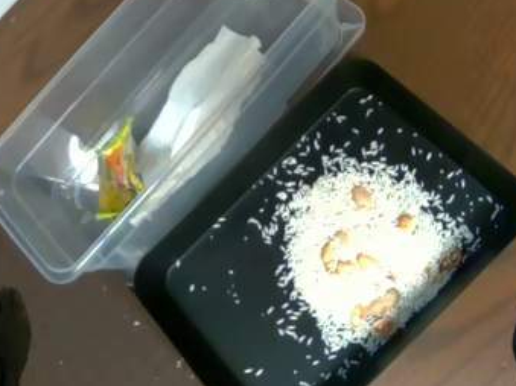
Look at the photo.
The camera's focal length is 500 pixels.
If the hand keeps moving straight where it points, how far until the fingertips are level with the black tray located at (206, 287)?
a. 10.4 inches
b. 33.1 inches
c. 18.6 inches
a

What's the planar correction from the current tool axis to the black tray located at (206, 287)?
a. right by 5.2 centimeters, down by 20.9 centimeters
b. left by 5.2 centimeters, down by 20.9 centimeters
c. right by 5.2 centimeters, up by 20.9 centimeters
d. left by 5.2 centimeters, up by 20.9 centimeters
b

